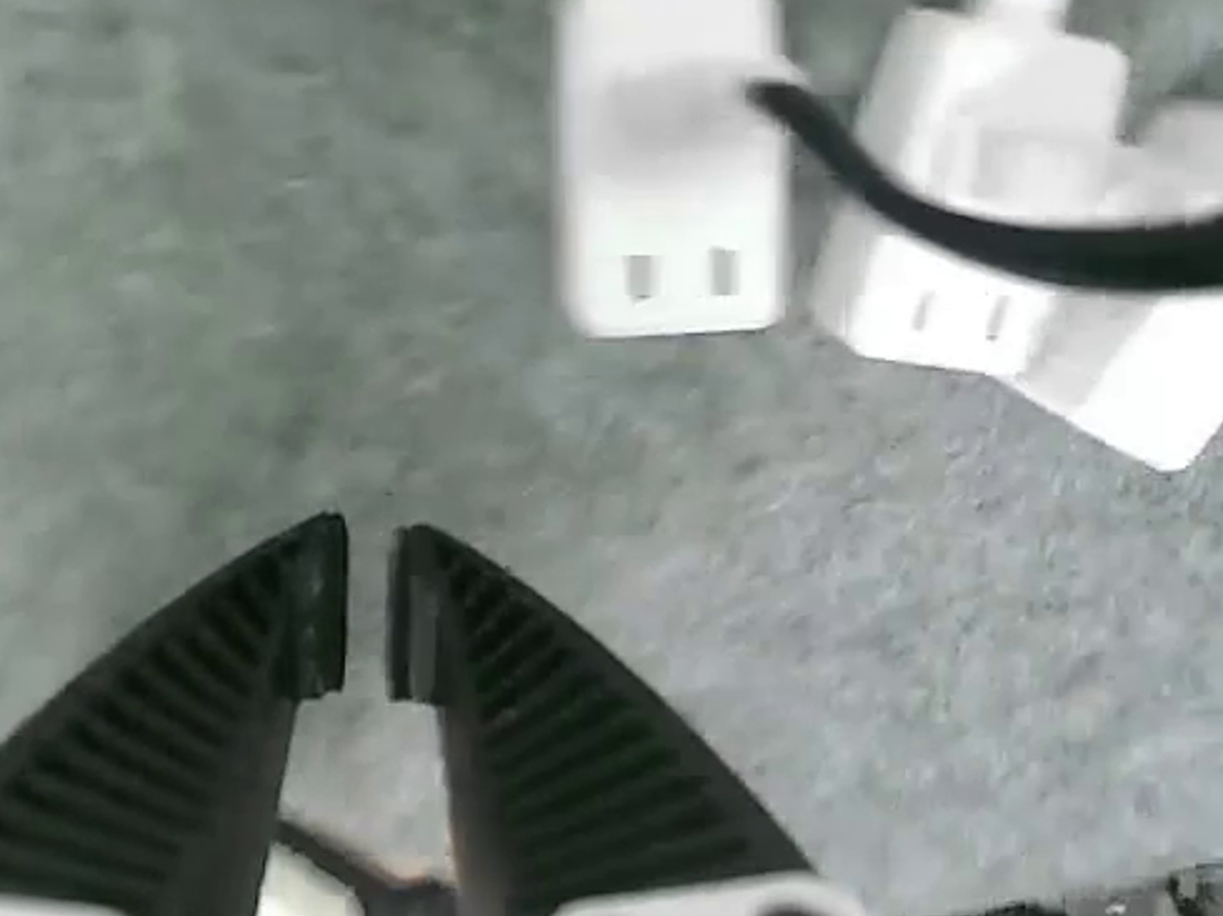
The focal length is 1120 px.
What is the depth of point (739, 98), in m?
0.154
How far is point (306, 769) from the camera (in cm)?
22.9
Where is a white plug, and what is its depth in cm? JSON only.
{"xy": [671, 168], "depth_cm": 15.8}
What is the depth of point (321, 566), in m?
0.115
